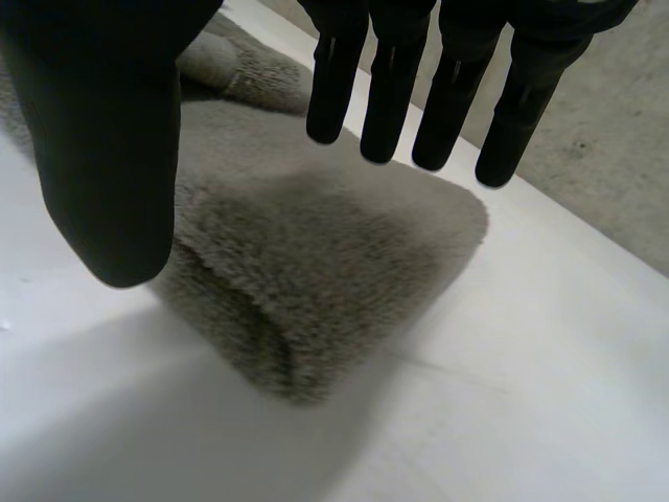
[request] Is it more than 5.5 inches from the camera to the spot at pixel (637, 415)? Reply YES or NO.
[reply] YES.
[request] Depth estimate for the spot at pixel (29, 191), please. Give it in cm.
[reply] Roughly 16.2 centimeters.
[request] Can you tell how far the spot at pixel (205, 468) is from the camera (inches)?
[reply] Roughly 4.6 inches.
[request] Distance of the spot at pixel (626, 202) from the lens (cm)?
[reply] Roughly 53.0 centimeters.
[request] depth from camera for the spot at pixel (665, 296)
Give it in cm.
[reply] Roughly 43.9 centimeters.
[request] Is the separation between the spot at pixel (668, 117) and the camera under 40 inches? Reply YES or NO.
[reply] YES.
